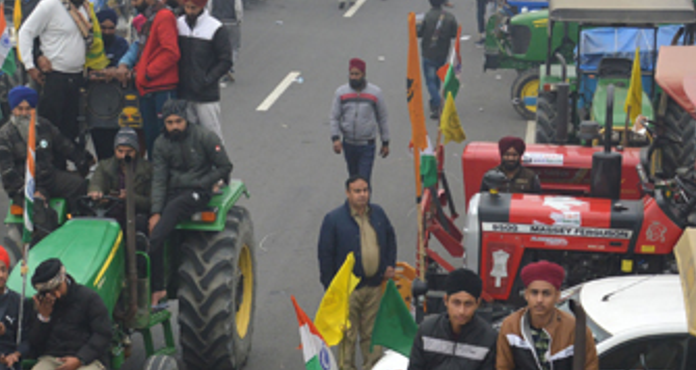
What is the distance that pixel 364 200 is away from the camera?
889 centimetres

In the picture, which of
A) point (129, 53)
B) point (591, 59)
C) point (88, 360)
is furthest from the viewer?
point (591, 59)

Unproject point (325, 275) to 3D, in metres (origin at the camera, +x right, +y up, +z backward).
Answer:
(-0.16, -0.65, -9.01)

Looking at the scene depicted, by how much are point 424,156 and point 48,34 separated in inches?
122

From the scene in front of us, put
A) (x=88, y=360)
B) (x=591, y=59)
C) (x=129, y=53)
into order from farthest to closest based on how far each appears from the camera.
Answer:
1. (x=591, y=59)
2. (x=129, y=53)
3. (x=88, y=360)

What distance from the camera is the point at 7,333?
751 centimetres

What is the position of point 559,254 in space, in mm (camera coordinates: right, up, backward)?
(1592, -523, -9242)

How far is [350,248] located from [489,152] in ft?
8.93

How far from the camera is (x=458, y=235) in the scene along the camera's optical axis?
10942 mm

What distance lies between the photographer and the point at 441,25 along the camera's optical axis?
640 inches

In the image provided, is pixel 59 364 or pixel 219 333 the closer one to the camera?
pixel 59 364

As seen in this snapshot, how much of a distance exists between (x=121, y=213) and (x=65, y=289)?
1257 mm

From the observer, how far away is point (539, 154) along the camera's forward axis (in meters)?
10.9

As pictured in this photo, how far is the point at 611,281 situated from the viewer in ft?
26.8

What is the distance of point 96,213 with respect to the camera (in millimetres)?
8604

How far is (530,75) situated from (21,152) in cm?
923

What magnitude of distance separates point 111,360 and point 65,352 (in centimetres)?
75

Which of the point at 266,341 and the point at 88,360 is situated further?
the point at 266,341

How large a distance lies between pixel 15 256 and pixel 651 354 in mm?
4113

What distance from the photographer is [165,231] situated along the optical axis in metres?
8.44

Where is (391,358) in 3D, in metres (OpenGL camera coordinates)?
(0.29, -1.14, -8.11)

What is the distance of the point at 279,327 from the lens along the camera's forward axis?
10270 millimetres
